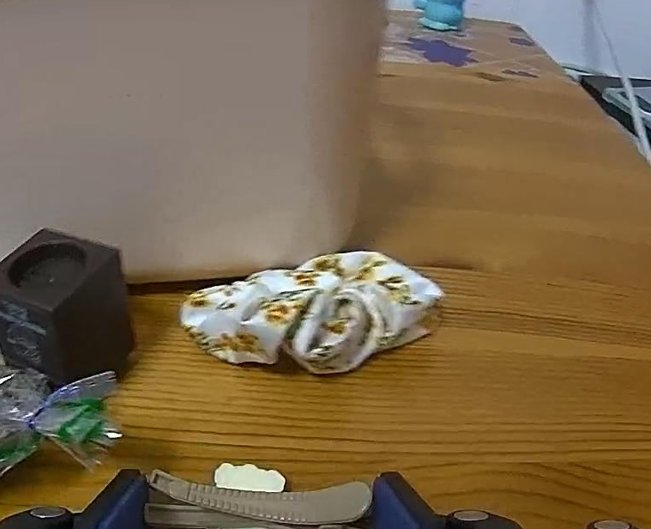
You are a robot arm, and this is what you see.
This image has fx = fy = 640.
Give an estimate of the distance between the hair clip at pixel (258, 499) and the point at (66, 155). 4.7 inches
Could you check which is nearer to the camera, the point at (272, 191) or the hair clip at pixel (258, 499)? the hair clip at pixel (258, 499)
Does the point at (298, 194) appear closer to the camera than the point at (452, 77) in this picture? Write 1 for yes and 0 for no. 1
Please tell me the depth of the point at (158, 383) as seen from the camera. 7.7 inches
